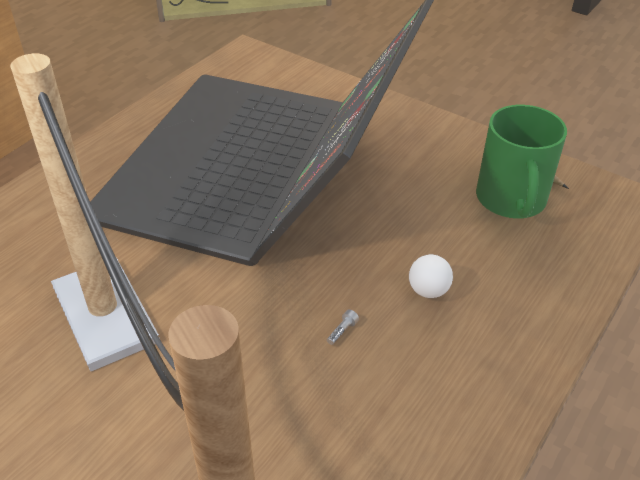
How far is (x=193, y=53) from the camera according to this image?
2332 millimetres

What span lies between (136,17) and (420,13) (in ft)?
6.246

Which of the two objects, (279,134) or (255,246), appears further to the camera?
(279,134)

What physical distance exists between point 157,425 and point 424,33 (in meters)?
2.035

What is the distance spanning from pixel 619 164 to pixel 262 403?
5.149 ft

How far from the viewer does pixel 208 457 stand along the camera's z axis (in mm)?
365

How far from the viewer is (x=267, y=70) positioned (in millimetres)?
1050

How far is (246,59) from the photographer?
107.1cm

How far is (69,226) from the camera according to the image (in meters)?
0.624

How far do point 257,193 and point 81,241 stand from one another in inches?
9.76

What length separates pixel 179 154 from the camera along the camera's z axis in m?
0.890

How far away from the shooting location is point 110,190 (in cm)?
84.2

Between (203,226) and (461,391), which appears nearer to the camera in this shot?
(461,391)

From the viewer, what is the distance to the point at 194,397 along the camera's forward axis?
1.085ft

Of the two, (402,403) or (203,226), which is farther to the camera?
(203,226)

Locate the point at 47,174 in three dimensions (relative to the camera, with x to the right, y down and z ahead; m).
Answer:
(-0.215, -0.052, 0.589)

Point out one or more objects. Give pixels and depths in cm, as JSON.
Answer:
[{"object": "bolt", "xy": [346, 322], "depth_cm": 70.6}, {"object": "laptop", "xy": [242, 160], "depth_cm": 88.1}]

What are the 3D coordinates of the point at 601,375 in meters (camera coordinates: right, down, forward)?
(0.551, 0.265, 1.461)
